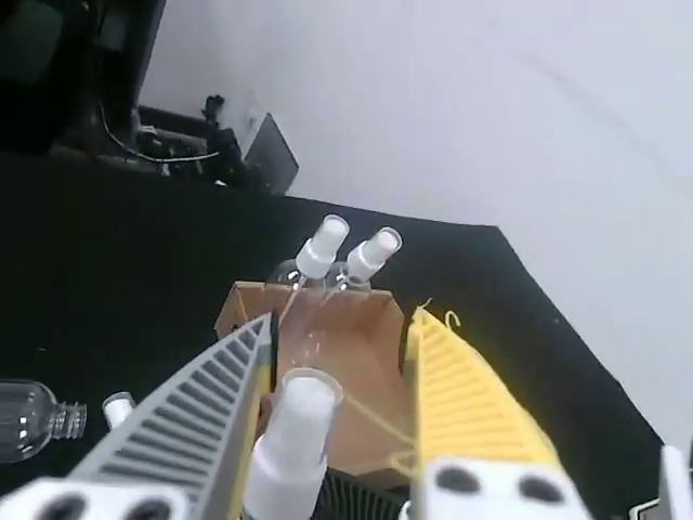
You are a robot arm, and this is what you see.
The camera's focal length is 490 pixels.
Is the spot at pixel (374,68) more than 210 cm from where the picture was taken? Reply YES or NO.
NO

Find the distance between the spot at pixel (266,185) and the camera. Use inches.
61.3 in

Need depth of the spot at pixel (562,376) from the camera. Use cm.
65.4 cm

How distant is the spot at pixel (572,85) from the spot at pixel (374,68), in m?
0.506 m

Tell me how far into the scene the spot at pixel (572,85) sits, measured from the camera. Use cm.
72.8 cm

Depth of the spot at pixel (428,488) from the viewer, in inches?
2.9 in

